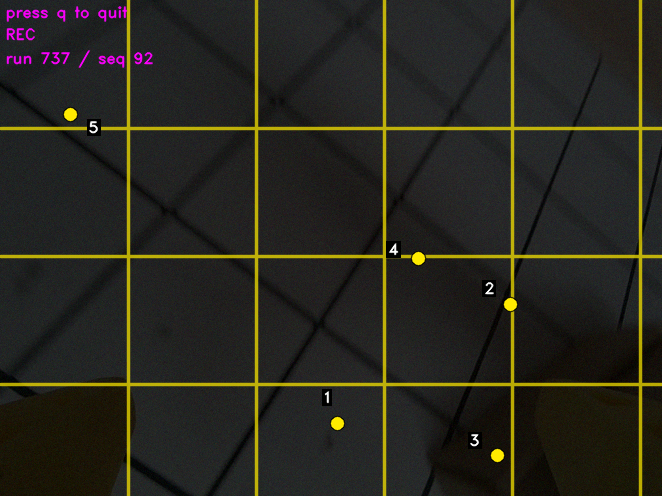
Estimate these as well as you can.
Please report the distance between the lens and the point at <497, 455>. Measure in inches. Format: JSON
{"result_in": 7.9}
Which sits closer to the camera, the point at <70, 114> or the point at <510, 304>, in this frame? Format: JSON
{"result": "point at <70, 114>"}
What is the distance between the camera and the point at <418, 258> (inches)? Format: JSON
{"result_in": 10.3}
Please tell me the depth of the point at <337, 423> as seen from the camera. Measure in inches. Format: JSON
{"result_in": 8.4}
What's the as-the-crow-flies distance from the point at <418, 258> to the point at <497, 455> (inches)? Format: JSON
{"result_in": 4.6}
